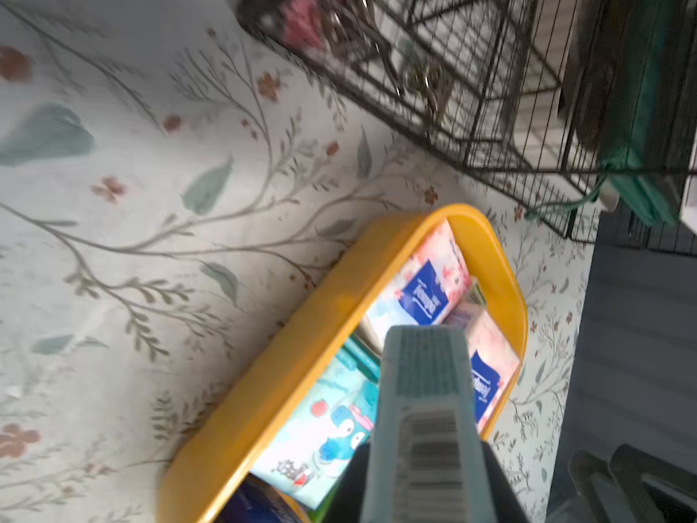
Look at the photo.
> Tell me how far into the scene pixel (402, 174) sits, measured from the camera. Give it in millimeters. A rough figure will do. Tell me briefly.
Depth: 274 millimetres.
> Tell me how far into the scene pixel (407, 256) sits, measured from the camera. Give it in millimeters. A rough figure will do. Tell me briefly.
Depth: 197 millimetres.
> Tell me how far into the scene pixel (204, 198) sits, measured from the camera. Give it in millimeters. A rough figure will do. Tell me briefly.
Depth: 206 millimetres.
> Tell me how far into the scene pixel (358, 468) sits, measured from the camera. Give it in millimeters. A rough figure will do. Tell me briefly.
Depth: 85 millimetres.
> Tell me how far into the scene pixel (306, 489) sits, measured from the camera. Give it in millimeters. A rough figure will do. Tell me briefly.
Depth: 197 millimetres.
